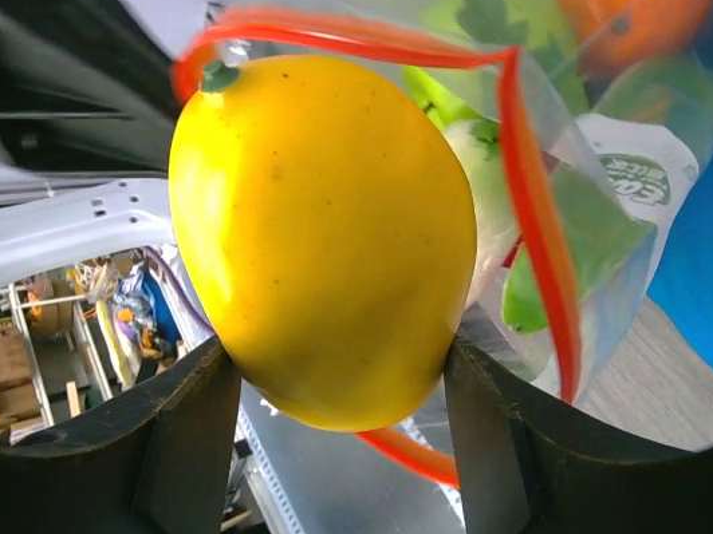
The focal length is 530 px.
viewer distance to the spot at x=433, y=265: 98mm.
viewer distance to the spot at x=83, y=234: 430mm.
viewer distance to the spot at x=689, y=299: 272mm.
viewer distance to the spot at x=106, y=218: 437mm.
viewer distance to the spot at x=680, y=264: 270mm.
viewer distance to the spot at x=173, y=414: 86mm.
